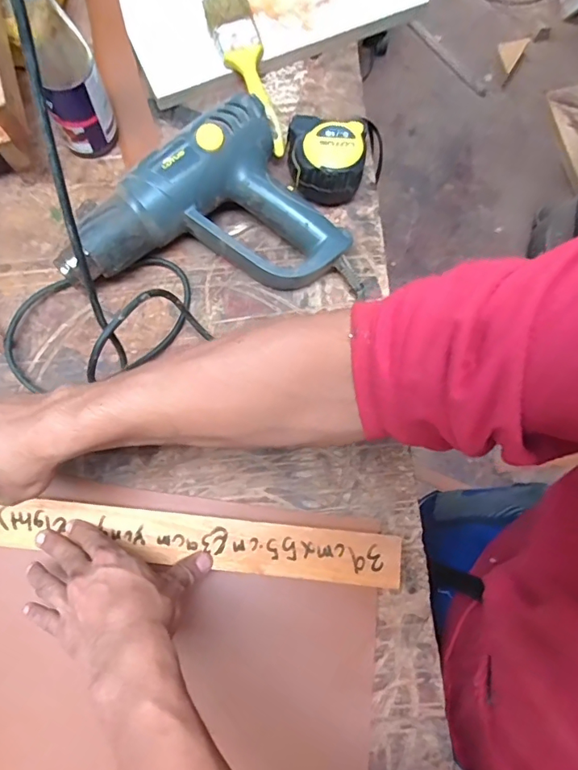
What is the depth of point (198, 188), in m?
0.444
